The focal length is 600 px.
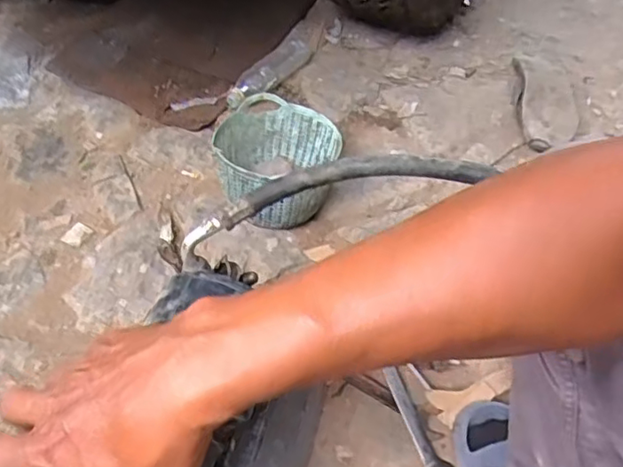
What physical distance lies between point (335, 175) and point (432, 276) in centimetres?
36.0

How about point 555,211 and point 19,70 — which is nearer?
point 555,211

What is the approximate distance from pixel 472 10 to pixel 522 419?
3.268 feet

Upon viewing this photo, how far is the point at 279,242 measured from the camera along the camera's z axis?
0.932 m

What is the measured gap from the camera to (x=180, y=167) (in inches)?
40.25

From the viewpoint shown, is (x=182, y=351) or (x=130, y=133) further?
(x=130, y=133)

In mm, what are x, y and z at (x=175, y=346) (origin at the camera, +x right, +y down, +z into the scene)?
(-62, 51, 272)

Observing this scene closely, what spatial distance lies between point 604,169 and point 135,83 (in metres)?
1.011

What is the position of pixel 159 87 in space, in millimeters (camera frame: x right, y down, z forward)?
(-280, -268, 1107)

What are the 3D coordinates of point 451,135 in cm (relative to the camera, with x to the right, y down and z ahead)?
(25.1, -17.6, 108.4)

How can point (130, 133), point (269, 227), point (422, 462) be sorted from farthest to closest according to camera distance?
1. point (130, 133)
2. point (269, 227)
3. point (422, 462)

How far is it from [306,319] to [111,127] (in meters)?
0.895

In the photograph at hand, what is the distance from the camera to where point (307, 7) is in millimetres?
1260

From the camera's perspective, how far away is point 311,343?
26.2cm

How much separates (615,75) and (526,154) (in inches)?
12.72

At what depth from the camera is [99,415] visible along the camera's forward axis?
28.3 centimetres

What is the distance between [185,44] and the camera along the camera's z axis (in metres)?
1.195

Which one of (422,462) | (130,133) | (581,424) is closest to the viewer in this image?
(581,424)

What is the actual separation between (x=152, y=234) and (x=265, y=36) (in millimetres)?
568

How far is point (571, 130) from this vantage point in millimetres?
1072

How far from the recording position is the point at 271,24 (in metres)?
1.252

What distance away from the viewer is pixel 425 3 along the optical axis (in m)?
0.991

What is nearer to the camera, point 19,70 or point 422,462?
point 422,462
